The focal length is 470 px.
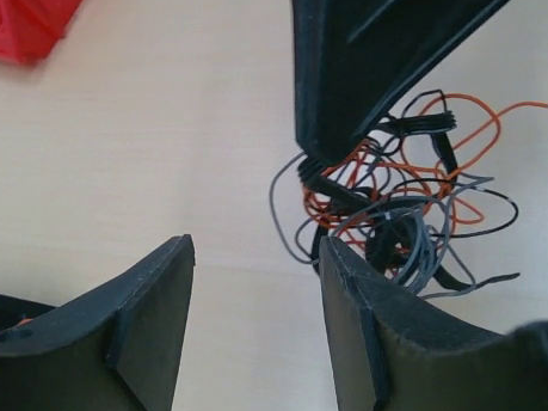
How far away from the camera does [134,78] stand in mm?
451

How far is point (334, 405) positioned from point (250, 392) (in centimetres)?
5.6

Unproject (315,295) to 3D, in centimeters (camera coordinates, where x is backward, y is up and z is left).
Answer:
(-31.9, -6.1, -2.8)

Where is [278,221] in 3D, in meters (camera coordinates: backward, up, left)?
(-0.348, -0.012, -0.004)

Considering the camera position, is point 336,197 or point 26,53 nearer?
point 336,197

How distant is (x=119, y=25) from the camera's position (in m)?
0.488

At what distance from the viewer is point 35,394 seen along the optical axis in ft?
0.177

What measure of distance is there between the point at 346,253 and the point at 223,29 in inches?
14.71

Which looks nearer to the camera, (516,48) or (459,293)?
(459,293)

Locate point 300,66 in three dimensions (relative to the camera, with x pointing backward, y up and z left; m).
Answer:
(-0.137, 0.041, -0.008)

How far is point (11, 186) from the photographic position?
440 millimetres

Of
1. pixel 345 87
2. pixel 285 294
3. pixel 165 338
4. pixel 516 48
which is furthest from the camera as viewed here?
pixel 516 48

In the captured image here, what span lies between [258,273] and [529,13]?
28.9cm

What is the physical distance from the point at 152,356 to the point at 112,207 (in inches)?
12.43

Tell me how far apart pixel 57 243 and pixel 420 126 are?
13.08 inches

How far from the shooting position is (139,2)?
19.48 inches

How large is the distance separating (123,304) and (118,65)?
0.426 meters

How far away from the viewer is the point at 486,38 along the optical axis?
35.8 centimetres

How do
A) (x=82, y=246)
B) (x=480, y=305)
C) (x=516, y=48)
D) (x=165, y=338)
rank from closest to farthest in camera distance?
(x=165, y=338), (x=480, y=305), (x=516, y=48), (x=82, y=246)

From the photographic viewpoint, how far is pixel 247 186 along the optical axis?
1.205ft

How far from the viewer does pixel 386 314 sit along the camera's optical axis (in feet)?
0.274

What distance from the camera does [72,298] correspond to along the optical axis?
0.373 meters

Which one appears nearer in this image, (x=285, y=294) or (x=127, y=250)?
(x=285, y=294)
